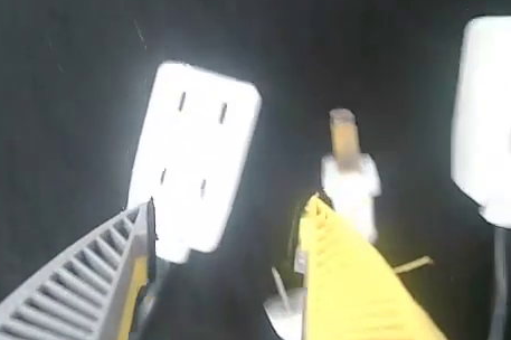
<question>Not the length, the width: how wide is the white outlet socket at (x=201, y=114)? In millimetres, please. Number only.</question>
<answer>32</answer>
